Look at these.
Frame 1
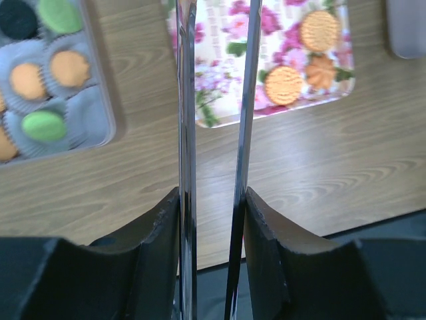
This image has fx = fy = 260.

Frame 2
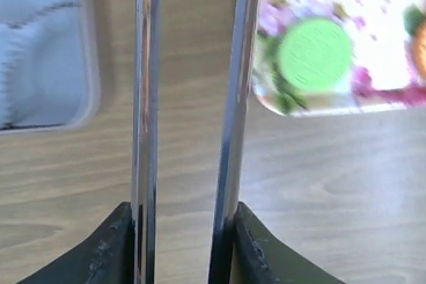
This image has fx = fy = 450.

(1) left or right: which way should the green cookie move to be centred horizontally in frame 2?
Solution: left
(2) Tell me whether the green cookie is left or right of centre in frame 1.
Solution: left
